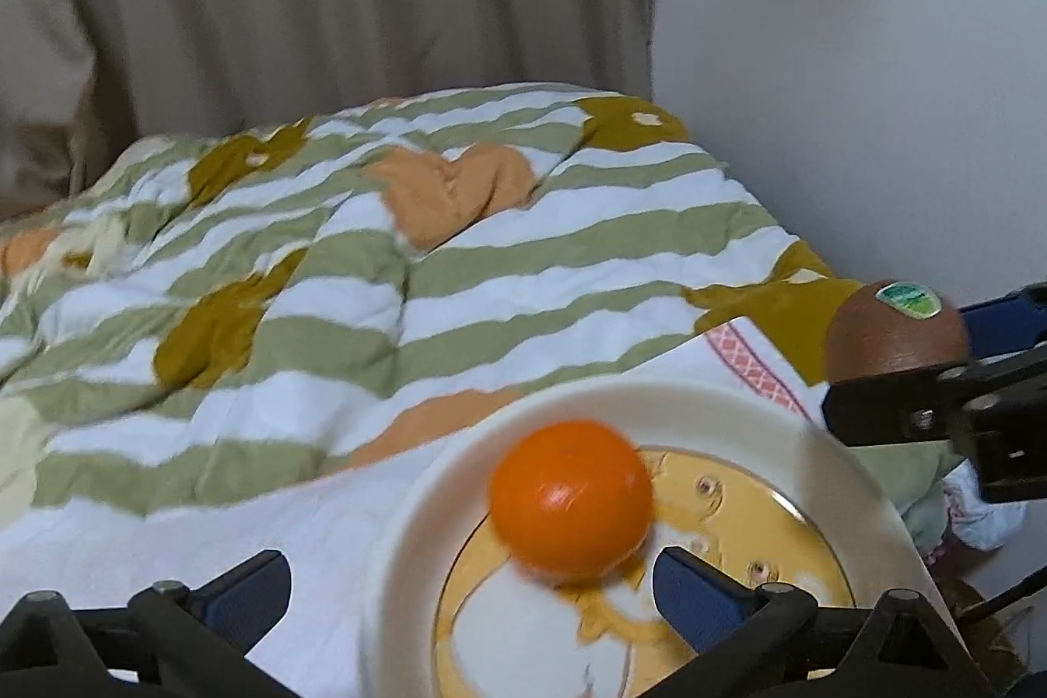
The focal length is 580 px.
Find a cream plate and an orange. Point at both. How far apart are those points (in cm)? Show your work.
Cream plate: at (743, 419), depth ≈ 21.8 cm
Orange: at (569, 496), depth ≈ 18.5 cm
Difference across the image ≈ 8.3 cm
Depth difference = 21.8 - 18.5 = 3.3 cm
Straight-line distance = sqrt(difference across the image^2 + depth difference^2) = sqrt(8.3^2 + 3.3^2) = 8.9 cm
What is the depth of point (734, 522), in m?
0.213
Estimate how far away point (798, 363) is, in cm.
39.7
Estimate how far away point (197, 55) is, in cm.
90.7
